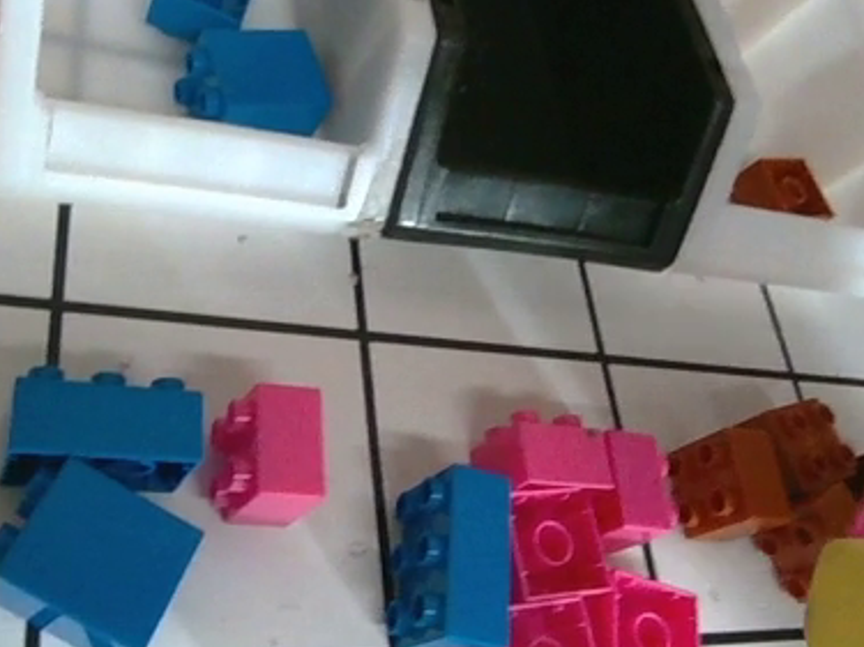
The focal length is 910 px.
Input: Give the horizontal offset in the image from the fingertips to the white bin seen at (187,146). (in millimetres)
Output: Left by 48 millimetres
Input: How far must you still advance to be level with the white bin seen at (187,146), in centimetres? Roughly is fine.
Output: Roughly 18 centimetres
